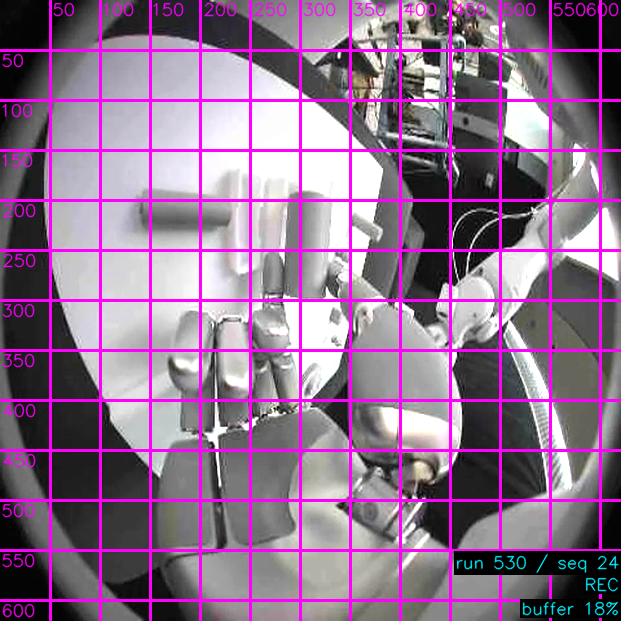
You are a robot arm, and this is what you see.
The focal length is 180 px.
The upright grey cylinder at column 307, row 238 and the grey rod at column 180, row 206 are 8.0 cm apart.
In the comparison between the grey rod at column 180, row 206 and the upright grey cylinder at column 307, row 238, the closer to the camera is the grey rod.
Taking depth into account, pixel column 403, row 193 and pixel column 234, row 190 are 47.6 cm apart.
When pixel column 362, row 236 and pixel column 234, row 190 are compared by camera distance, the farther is pixel column 362, row 236.
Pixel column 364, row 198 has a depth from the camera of 22.9 cm.
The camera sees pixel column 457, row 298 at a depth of 24.9 cm.
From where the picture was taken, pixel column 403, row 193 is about 39.5 cm away.
